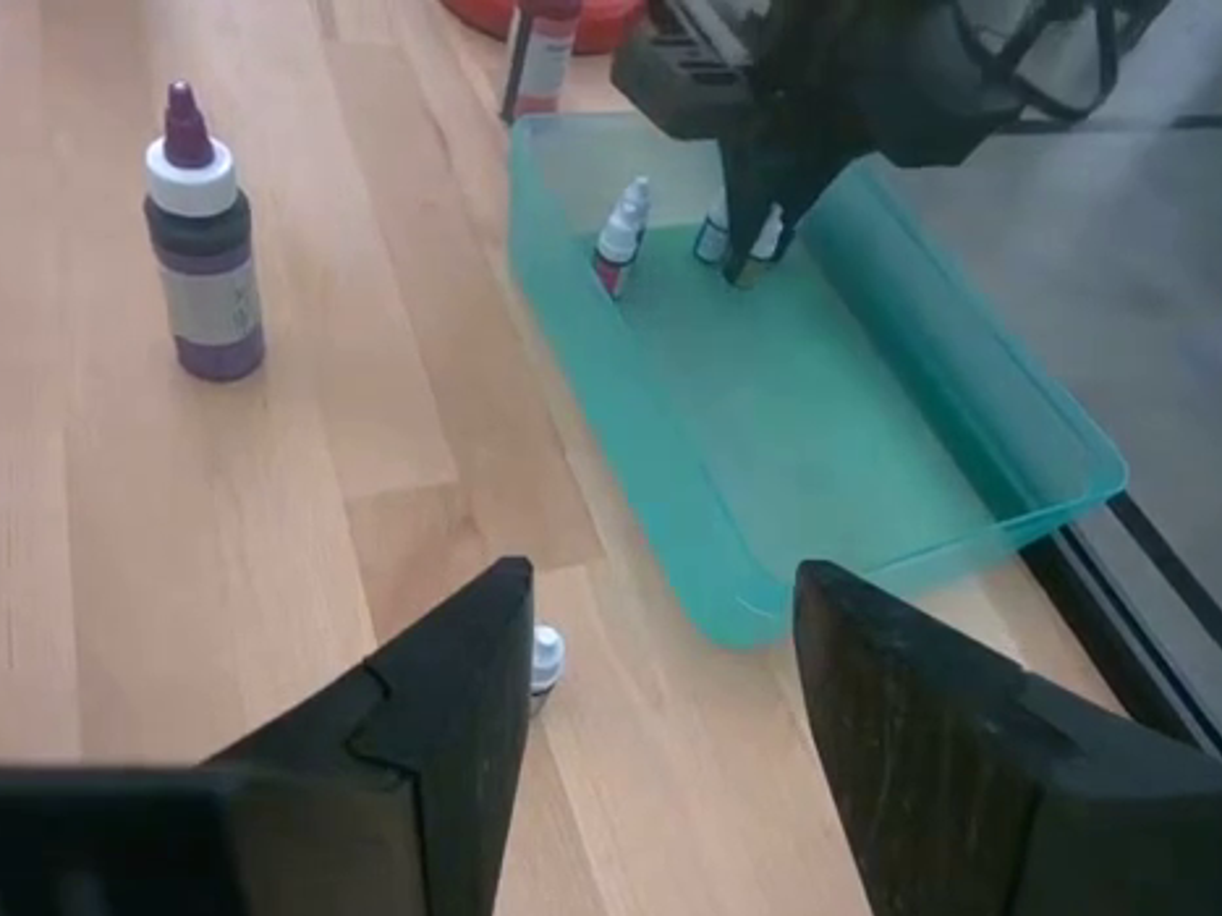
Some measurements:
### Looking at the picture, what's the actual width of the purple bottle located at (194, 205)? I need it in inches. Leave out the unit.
1.3

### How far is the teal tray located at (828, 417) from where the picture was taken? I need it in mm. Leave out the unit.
416

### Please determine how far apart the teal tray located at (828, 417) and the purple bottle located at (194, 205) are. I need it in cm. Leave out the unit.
28.9

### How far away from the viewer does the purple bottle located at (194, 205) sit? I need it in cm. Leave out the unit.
28.2

